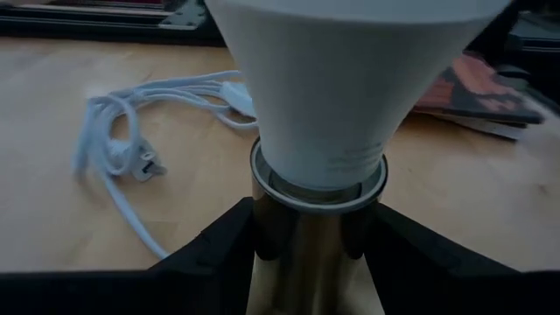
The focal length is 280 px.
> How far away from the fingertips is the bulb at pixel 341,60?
74 mm
